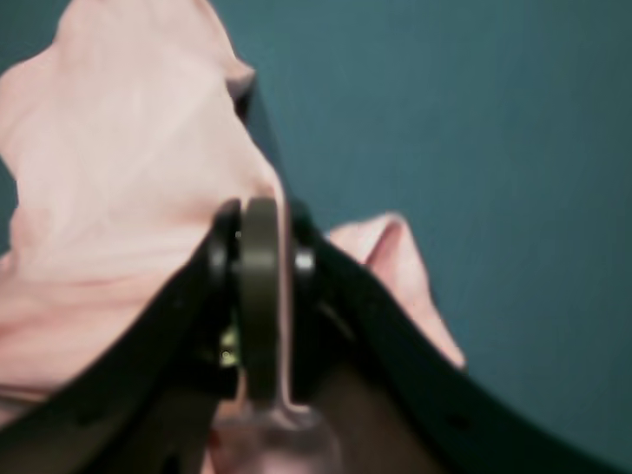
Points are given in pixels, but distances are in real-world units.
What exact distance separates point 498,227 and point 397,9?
0.271ft

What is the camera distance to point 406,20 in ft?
0.534

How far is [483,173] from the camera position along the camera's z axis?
0.142m

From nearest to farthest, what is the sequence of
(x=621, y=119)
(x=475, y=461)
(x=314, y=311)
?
(x=475, y=461) < (x=314, y=311) < (x=621, y=119)

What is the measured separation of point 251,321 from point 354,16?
0.128m

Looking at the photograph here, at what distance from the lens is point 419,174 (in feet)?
0.501

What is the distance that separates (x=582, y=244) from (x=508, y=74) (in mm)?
53

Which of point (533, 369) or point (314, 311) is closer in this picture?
point (314, 311)

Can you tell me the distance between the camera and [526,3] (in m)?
0.143

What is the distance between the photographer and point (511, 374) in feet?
0.431

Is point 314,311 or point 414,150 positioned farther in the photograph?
point 414,150

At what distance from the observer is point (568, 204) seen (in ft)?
0.424

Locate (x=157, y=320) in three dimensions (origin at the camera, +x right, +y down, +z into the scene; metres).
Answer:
(-0.026, 0.014, 0.075)

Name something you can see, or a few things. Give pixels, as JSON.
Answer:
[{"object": "cloth", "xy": [404, 278]}, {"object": "shirt", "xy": [119, 147]}]

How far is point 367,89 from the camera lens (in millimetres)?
167

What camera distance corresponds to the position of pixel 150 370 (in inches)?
2.53

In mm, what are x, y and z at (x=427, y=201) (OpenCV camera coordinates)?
(34, -11, 150)

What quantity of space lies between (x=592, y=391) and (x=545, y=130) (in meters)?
0.068
